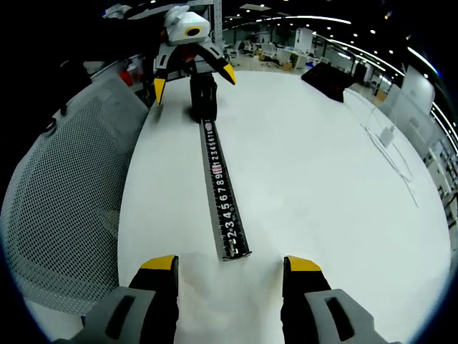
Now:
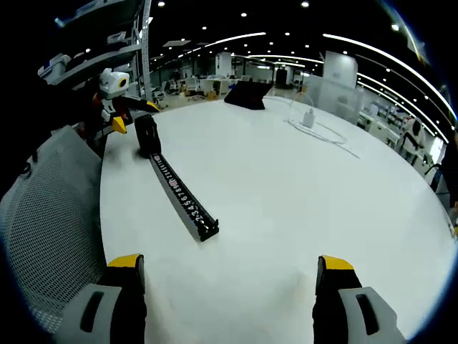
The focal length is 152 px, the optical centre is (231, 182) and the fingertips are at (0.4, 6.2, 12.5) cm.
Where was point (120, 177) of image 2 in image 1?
[161, 140]
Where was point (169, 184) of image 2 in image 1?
[212, 170]
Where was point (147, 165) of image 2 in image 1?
[195, 131]
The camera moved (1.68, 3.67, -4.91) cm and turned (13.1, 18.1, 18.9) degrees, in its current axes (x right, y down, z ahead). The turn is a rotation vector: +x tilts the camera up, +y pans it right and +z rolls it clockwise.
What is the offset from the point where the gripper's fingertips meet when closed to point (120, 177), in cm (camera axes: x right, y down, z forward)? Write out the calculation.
Match in image 1: (161, 140)
Lens distortion: too large to triangulate
Depth by eye ≈ 23.8 cm
Right of the camera ≈ -21.5 cm
Down from the camera ≈ -1.0 cm
From the fingertips = (right, down, depth) - fingertips = (-21.5, -1.0, 23.8) - (0.4, 6.2, 12.5) = (-21.9, -7.2, 11.3) cm
Would closing now pinch that exact spot? no
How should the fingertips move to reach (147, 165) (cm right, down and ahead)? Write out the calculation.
Match in image 1: (195, 131)
Lens distortion: large, but it mostly cancels out here
With the camera's turn undone = (195, 131) rotated by (-13.1, -18.1, -18.9) degrees = (131, 187)
Parallax in y = 187 - 165 = 22 px
Pixels from centre = 187 - 182 = 5 px
Depth = (focal length × move down - pixels from centre × move ahead) / parallax = (152 × 3.67 - 5 × (-4.91)) / 22 = (557.84 - (-24.55)) / 22 = 582.39 / 22 = 26.5 cm
Right of the camera ≈ -16.6 cm
Down from the camera ≈ -3.4 cm
From the fingertips = (right, down, depth) - fingertips = (-16.6, -3.4, 26.5) - (0.4, 6.2, 12.5) = (-17.0, -9.6, 14.0) cm
Would closing now pinch that exact spot? no
